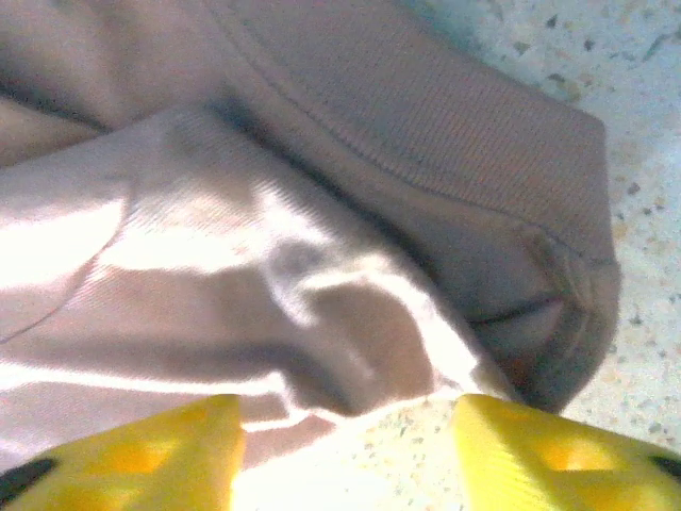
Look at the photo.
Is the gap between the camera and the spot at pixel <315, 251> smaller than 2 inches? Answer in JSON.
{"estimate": false}
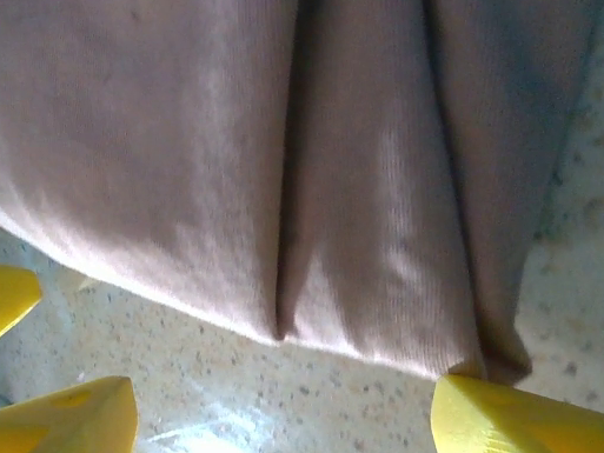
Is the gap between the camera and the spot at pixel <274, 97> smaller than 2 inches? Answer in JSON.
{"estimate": false}
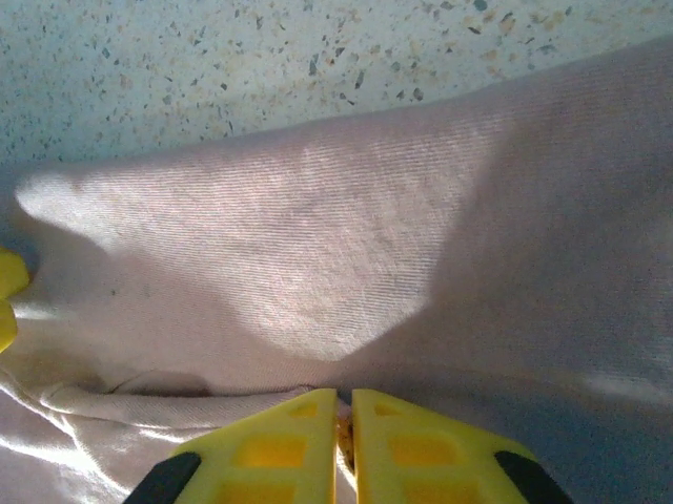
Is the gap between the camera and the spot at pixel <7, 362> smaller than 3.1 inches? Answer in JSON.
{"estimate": false}
